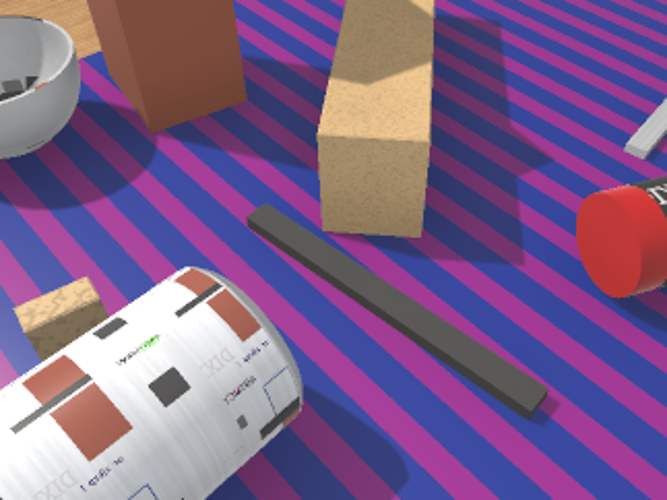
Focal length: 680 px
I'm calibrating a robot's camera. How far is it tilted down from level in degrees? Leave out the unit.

47

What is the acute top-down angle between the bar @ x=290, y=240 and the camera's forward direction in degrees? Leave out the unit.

45

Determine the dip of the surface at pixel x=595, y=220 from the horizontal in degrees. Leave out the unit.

90

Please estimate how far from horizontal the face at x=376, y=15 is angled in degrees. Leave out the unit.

0

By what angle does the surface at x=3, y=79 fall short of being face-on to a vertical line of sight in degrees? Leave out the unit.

53

